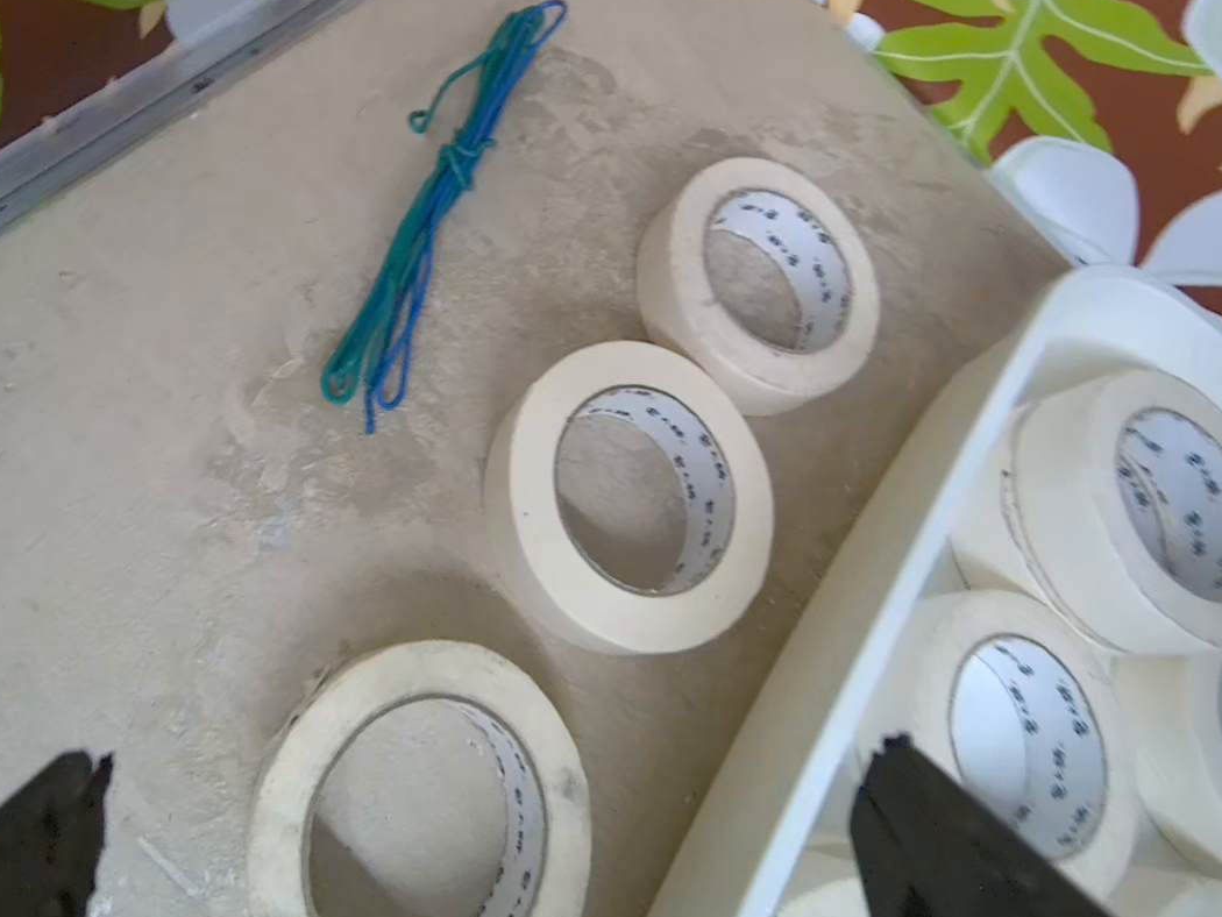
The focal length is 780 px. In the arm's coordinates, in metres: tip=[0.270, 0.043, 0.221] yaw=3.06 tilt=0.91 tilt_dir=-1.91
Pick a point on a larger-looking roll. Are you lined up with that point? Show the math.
Larger-looking roll: at (1122, 514)
Spot straight below the gripper: (325, 742)
Gap right in the image ≈ 0.319 m
Gap up in the image ≈ 0.079 m
Image right, in the arm's axes = (cos(yaw), sin(yaw)) = (cos(3.06), sin(3.06)) = (-0.997, 0.082)
Image up, in the arm's axes = (-sin(yaw), cos(yaw)) = (-0.082, -0.997)
Move = gap right × image right + gap up × image up = 0.319 × (-0.997, 0.082) + 0.079 × (-0.082, -0.997) = (-0.325, -0.053) m
Target = tip + move = (0.270, 0.043) + (-0.325, -0.053) = (-0.055, -0.010) m
Length of the move = √((-0.325)² + (-0.053)²) = 0.329 m
Lined up (within 0.02 m)? 0.329 ≥ 0.02, so no
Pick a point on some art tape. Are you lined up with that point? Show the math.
Art tape: at (750, 199)
Spot straight below the gripper: (325, 742)
Gap right in the image ≈ 0.188 m
Gap up in the image ≈ 0.227 m
Image right, in the arm's axes = (cos(yaw), sin(yaw)) = (cos(3.06), sin(3.06)) = (-0.997, 0.082)
Image up, in the arm's axes = (-sin(yaw), cos(yaw)) = (-0.082, -0.997)
Move = gap right × image right + gap up × image up = 0.188 × (-0.997, 0.082) + 0.227 × (-0.082, -0.997) = (-0.206, -0.211) m
Target = tip + move = (0.270, 0.043) + (-0.206, -0.211) = (0.064, -0.168) m
Length of the move = √((-0.206)² + (-0.211)²) = 0.295 m
Lined up (within 0.02 m)? 0.295 ≥ 0.02, so no
